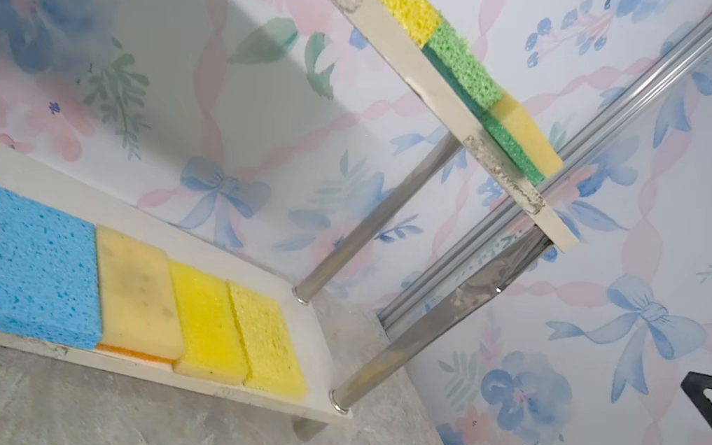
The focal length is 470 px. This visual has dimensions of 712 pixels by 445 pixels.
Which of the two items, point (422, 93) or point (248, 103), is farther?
point (248, 103)

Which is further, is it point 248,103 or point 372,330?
point 372,330

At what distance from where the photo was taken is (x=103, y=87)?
530mm

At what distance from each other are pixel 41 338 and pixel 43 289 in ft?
0.110

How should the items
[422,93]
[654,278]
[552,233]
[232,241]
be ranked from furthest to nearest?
[654,278] → [232,241] → [552,233] → [422,93]

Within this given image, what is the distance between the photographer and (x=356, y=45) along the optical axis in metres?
0.652

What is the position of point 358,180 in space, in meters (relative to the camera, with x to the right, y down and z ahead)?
(-0.004, -0.058, 0.795)

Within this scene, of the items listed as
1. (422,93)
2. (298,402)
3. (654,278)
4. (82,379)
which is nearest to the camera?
(422,93)

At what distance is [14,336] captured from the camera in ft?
0.907

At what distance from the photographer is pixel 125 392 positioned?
38.6 cm

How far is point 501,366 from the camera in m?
0.894

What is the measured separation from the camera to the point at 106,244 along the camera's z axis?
37.8 centimetres

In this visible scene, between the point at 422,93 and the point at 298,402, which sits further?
the point at 298,402

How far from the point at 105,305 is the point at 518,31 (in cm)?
66.4

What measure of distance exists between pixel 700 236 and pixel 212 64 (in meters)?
0.742

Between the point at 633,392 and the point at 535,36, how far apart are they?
51.6cm

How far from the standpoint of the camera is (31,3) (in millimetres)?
458

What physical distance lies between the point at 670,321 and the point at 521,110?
0.617 meters

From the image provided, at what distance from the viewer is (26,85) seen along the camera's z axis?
49.1cm

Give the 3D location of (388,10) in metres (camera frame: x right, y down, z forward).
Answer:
(0.013, -0.096, 0.258)

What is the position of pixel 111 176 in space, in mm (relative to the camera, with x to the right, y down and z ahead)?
(-324, -56, 593)

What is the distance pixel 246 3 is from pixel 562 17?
18.27 inches

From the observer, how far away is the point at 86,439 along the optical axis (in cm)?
32.7
